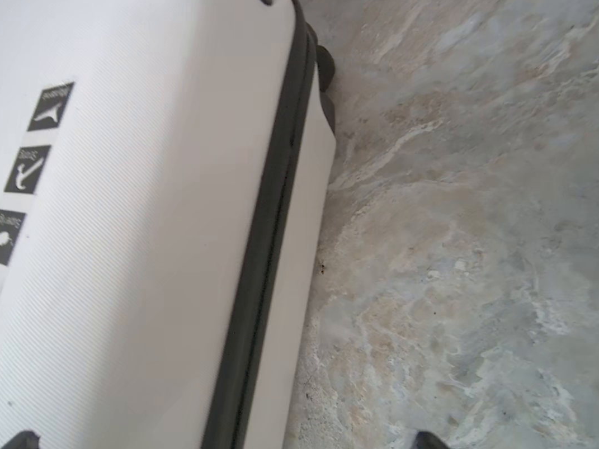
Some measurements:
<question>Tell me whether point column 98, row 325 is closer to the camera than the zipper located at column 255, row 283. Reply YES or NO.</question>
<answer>YES.</answer>
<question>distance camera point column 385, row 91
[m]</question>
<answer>0.34 metres.</answer>
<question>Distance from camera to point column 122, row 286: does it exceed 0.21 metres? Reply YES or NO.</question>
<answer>NO.</answer>
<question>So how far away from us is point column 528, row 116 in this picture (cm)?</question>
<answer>29 centimetres.</answer>
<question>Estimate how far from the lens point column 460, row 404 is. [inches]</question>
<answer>10 inches.</answer>
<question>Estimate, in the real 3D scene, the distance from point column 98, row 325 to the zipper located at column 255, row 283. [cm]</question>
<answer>8 centimetres.</answer>
